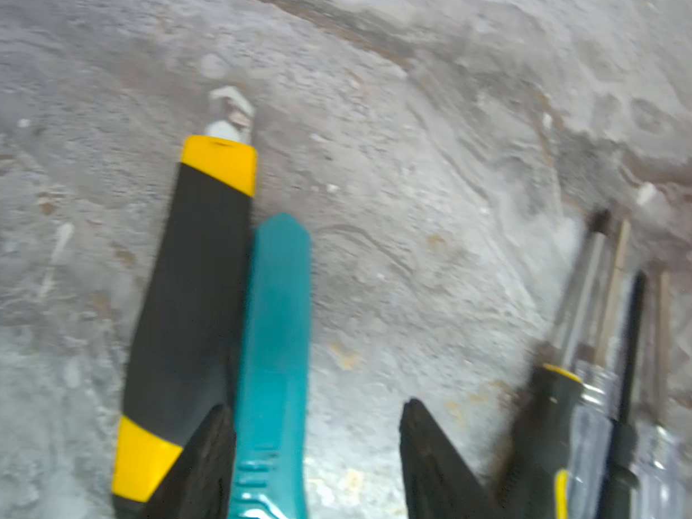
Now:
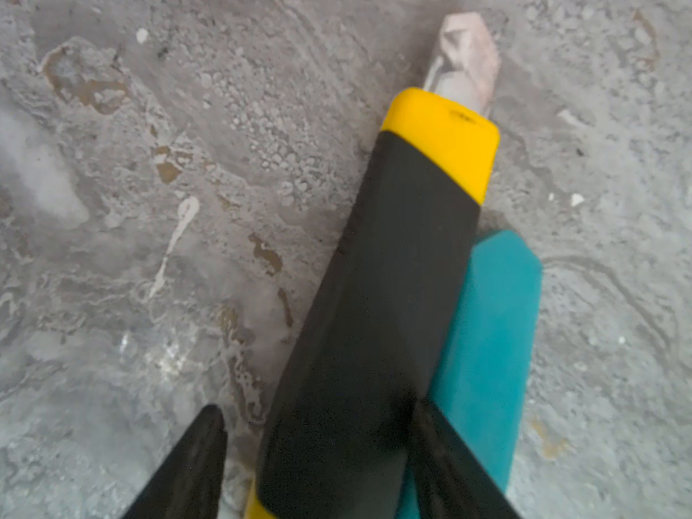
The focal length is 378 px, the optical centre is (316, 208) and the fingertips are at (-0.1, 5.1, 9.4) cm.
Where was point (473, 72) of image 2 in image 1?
[233, 119]
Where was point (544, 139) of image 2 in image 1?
[303, 153]
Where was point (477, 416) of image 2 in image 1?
[276, 339]
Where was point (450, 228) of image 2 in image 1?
[232, 213]
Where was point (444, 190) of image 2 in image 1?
[224, 190]
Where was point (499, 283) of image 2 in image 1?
[277, 246]
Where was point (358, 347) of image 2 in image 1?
[177, 297]
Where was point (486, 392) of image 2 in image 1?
[280, 321]
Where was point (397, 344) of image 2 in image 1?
[203, 291]
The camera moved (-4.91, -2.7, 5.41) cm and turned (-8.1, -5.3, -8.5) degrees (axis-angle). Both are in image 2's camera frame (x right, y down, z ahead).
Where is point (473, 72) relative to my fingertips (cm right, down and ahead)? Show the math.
Same point in image 1: (233, 119)
Lens distortion: small
Corrected for the turn = (233, 119) rotated by (8.1, 5.3, 8.5) degrees = (284, 53)
Shift in x = 284 − 473 = -189 px
Pixels from centre = 284 − 316 = -32 px
Depth = (focal length × move right − pixels from centre × move ahead) / shift = (378 × (-4.91) − (-32) × 5.41) / (-189) = (-1855.98 − (-173.12)) / (-189) = -1682.86 / (-189) = 8.9 cm
Right of the camera ≈ 3.7 cm
Down from the camera ≈ -3.0 cm
From the fingertips = (right, down, depth) − fingertips = (3.7, -3.0, 8.9) − (-0.1, 5.1, 9.4) = (3.8, -8.1, -0.5) cm
Would closing now pinch that exact spot? no
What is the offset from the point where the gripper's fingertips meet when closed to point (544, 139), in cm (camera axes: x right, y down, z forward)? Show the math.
Same point in image 1: (303, 153)
Lens distortion: small
Corrected for the turn = (303, 153) rotated by (8.1, 5.3, 8.5) degrees = (351, 98)
Shift in x = 351 − 544 = -193 px
Pixels from centre = 351 − 316 = 35 px
Depth = (focal length × move right − pixels from centre × move ahead) / shift = (378 × (-4.91) − 35 × 5.41) / (-193) = (-1855.98 − 189.35) / (-193) = -2045.33 / (-193) = 10.6 cm
Right of the camera = (x − centre x) × depth / focal length = (544 − 316) × 10.6 / 378 = 6.4 cm
Down from the camera = (y − centre y) × depth / focal length = (139 − 208) × 10.6 / 378 = -1.9 cm
From the fingertips = (right, down, depth) − fingertips = (6.4, -1.9, 10.6) − (-0.1, 5.1, 9.4) = (6.5, -7.0, 1.2) cm
Would closing now pinch that exact spot? no
